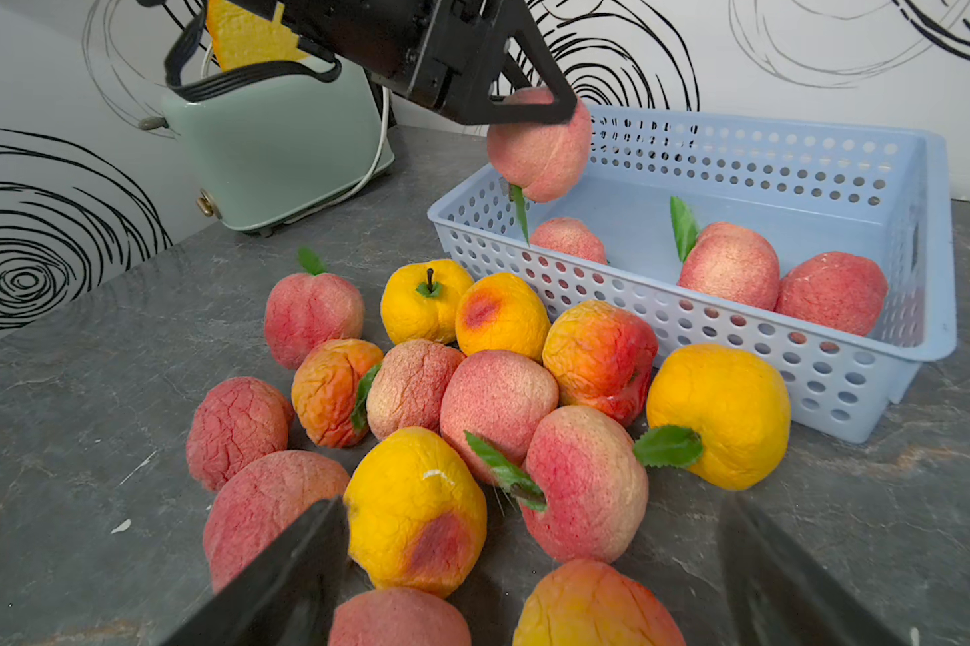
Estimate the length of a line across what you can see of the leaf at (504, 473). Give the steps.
Physical size ≈ 4.8 cm
Edge pixels: (467, 443), (546, 507)
Apparent size = √((546 − 467)² + (507 − 443)²) = 102 px
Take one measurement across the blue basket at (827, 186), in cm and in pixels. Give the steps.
Physical size ≈ 32.9 cm
Edge pixels: (445, 250), (954, 292)
Apparent size = √((954 − 445)² + (292 − 250)²) = 511 px
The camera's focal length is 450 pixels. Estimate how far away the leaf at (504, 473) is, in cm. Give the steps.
Depth = focal length × physical size / apparent size = 450 × 4.8 / 102 = 21.2 cm
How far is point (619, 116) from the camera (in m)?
0.498
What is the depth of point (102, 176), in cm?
57.4
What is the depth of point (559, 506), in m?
0.204
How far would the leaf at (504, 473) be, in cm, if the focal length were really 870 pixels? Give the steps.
Depth = focal length × physical size / apparent size = 870 × 4.8 / 102 = 40.9 cm
